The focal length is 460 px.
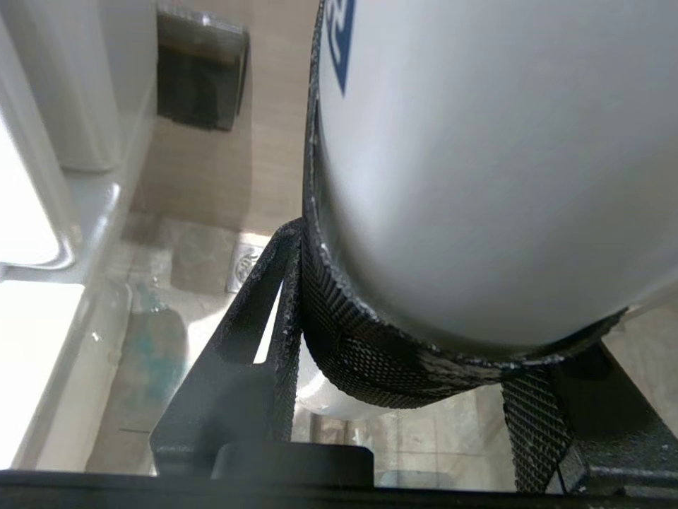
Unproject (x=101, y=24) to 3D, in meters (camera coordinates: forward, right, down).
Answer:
(0.276, -0.143, -0.138)

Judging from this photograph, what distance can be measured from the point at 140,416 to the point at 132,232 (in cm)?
32.2

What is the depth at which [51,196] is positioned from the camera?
265 millimetres

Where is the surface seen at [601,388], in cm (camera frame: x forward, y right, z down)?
(8.2, 4.8, 2.5)

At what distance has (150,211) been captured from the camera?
83.3 centimetres

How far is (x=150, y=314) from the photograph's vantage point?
0.763m

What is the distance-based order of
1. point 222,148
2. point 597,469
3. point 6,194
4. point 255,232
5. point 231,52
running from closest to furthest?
point 597,469 → point 6,194 → point 231,52 → point 222,148 → point 255,232

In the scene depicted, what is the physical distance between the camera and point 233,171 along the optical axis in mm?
699

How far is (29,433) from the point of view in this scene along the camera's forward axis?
289mm

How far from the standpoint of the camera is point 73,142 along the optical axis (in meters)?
0.298

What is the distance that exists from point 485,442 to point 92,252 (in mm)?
677

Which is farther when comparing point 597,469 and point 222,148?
point 222,148

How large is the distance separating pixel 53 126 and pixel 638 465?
32.5 cm

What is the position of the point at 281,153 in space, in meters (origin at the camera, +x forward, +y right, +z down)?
(0.656, -0.083, -0.146)

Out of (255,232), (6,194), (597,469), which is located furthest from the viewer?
(255,232)

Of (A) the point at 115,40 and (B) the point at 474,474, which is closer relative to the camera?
(A) the point at 115,40

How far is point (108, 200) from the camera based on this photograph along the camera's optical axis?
33.6cm

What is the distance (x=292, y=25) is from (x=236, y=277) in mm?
471

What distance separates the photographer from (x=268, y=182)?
2.373 feet

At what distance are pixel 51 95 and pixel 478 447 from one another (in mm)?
750

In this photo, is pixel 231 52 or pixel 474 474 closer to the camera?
pixel 231 52

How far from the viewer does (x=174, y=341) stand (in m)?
0.752

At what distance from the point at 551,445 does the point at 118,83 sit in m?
0.347
